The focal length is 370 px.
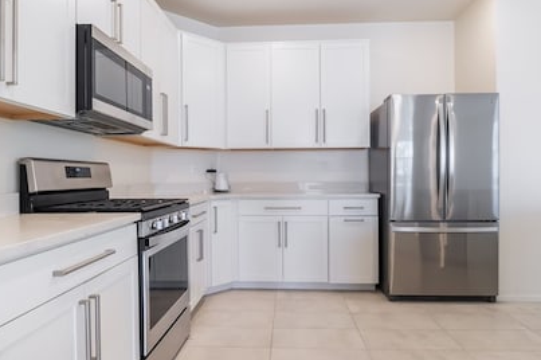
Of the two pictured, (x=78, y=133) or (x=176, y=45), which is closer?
(x=78, y=133)

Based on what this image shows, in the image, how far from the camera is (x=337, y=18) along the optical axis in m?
3.85

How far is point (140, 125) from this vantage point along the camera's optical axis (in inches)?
88.2

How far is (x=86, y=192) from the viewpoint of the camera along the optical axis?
2201mm

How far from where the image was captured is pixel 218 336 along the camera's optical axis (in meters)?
2.51

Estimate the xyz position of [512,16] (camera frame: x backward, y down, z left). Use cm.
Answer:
(-325, -141, -208)

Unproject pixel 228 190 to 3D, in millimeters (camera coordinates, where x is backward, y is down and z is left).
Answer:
(-4009, 107, 453)

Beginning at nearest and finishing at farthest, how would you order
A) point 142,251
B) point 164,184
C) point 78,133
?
point 142,251
point 78,133
point 164,184

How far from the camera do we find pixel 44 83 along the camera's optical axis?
4.87 feet

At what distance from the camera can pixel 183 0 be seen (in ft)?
11.3

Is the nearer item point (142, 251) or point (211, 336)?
point (142, 251)

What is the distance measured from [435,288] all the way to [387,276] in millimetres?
397

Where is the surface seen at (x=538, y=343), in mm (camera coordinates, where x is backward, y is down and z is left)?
(-2449, 1046, -1720)

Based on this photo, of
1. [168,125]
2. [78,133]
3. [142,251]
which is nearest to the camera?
[142,251]

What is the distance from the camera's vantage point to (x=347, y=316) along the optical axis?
2910mm

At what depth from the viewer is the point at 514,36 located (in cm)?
325

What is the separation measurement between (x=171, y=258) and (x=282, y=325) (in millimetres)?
1065

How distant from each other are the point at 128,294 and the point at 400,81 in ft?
11.5

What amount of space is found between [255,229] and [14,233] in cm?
252

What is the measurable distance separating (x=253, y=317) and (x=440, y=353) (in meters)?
1.30

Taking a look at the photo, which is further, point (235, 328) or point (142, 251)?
point (235, 328)

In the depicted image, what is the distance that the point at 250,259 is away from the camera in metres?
3.55

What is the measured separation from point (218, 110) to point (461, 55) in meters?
2.55
